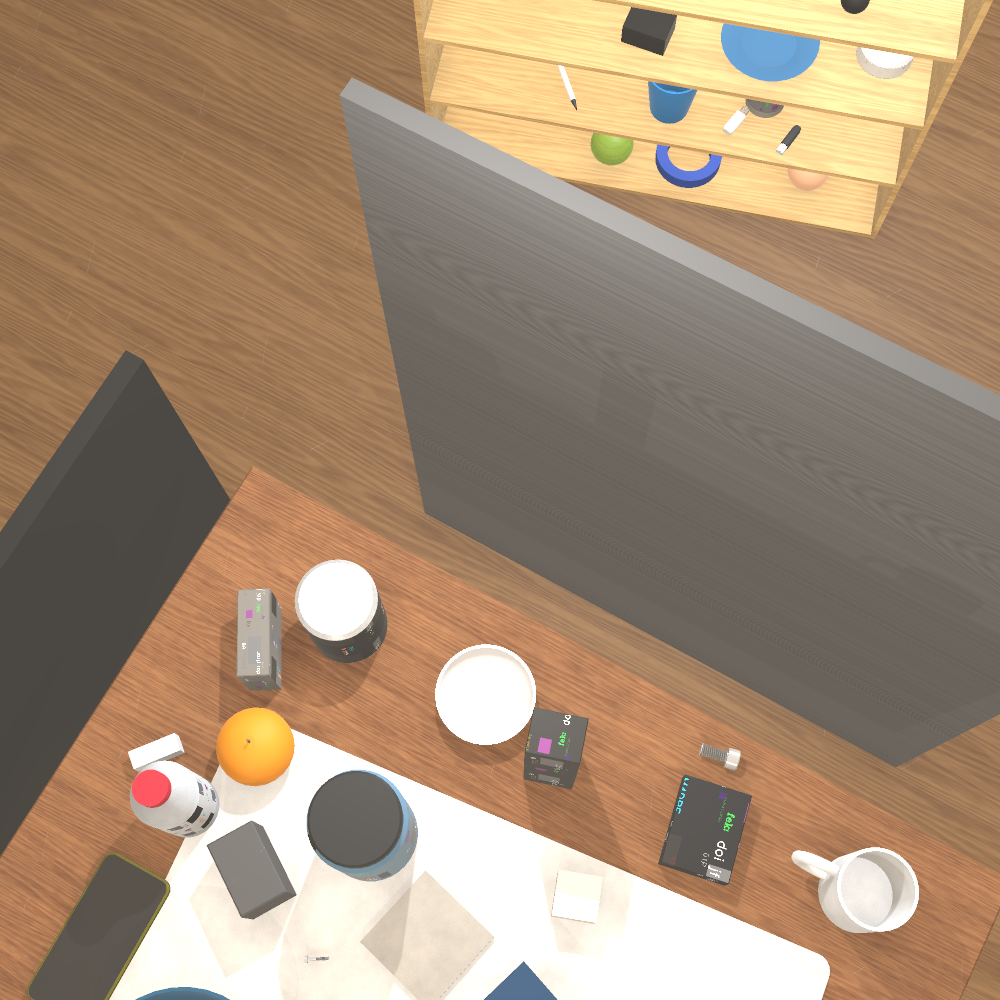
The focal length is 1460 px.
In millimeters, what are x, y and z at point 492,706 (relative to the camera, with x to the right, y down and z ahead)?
(-7, 194, 1370)

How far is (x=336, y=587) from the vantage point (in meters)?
1.297

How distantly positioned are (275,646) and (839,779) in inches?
46.32

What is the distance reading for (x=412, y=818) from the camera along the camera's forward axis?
1.273 meters

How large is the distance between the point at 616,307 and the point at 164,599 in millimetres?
694

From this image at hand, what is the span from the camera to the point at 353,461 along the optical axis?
7.863ft

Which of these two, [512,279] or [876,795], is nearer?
[512,279]

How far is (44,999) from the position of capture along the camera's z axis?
1289 mm

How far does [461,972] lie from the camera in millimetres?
1293

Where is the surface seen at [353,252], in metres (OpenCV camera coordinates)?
(-0.252, -0.425, 2.511)

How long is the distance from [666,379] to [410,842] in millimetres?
492

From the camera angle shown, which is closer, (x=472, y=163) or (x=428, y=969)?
(x=472, y=163)

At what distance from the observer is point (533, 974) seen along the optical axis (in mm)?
1266

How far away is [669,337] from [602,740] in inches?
14.89

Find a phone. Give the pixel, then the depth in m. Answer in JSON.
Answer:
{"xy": [101, 933], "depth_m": 1.306}

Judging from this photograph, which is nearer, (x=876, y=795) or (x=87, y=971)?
(x=87, y=971)

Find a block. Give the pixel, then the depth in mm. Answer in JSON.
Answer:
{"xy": [156, 751], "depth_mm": 1346}

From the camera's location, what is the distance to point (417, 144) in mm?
1231

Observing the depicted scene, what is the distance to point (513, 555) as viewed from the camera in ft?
7.580
